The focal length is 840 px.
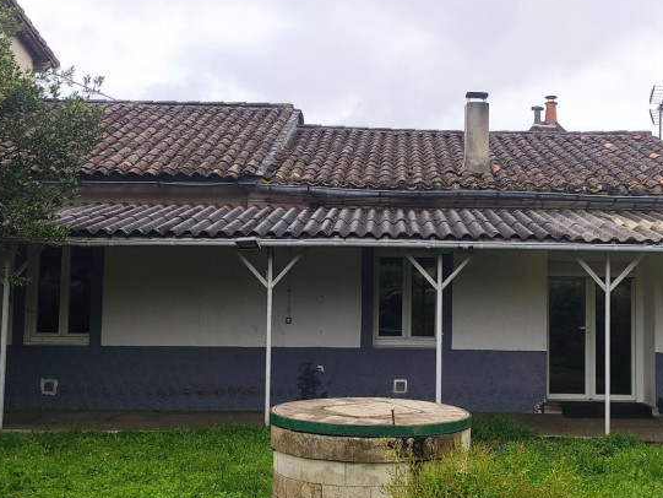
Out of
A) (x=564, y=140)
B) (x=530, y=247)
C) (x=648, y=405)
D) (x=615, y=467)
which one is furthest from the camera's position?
(x=564, y=140)

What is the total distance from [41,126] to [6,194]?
839mm

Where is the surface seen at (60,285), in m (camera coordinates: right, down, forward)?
(-3.71, 0.49, 11.90)

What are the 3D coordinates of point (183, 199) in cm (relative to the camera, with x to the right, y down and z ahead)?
(-215, -73, 1244)

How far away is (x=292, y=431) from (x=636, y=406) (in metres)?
7.06

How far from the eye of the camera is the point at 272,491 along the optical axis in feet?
21.7

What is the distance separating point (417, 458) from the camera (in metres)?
5.89

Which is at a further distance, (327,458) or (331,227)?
(331,227)

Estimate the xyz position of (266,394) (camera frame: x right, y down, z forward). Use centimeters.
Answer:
(-75, 171, 1001)

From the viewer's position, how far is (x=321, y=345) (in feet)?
37.7

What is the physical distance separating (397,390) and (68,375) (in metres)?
4.43

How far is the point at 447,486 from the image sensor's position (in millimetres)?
4862

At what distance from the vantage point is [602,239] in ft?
30.9

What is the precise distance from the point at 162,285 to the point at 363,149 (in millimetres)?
4704

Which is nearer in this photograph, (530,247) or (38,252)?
(530,247)

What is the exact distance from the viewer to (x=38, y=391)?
38.1 feet

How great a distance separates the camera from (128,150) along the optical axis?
1332 cm

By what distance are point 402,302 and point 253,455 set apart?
151 inches

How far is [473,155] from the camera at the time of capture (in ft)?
43.2

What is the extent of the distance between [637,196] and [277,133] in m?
6.04

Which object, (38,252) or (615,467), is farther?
(38,252)

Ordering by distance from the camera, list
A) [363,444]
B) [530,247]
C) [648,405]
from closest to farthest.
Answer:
[363,444] → [530,247] → [648,405]

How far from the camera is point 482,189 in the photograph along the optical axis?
12178 millimetres
